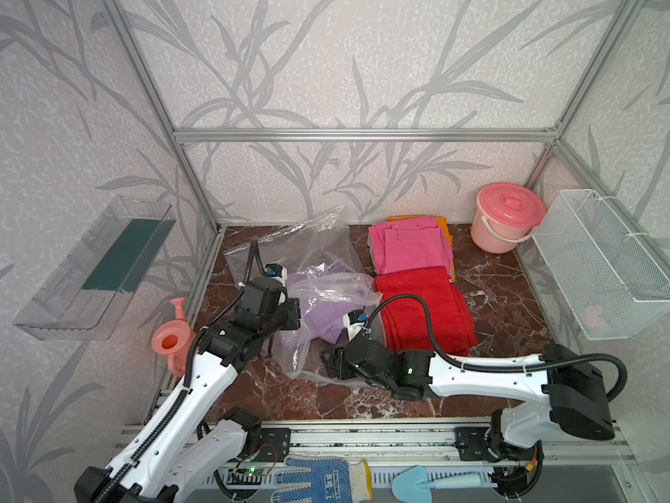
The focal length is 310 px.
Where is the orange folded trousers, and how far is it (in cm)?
(445, 230), 114.6 cm
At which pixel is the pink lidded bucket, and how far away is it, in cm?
(497, 229), 102.6 cm
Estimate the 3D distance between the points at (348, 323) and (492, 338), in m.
0.501
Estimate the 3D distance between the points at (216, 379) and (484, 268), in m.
0.946
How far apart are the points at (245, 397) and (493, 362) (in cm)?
64.2
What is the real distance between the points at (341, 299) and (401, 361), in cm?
22.1
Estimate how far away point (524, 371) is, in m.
0.457
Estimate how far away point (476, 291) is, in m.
1.036
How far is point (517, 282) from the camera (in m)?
1.064
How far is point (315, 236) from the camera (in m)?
1.051
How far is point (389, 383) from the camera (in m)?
0.567
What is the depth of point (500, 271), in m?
1.093
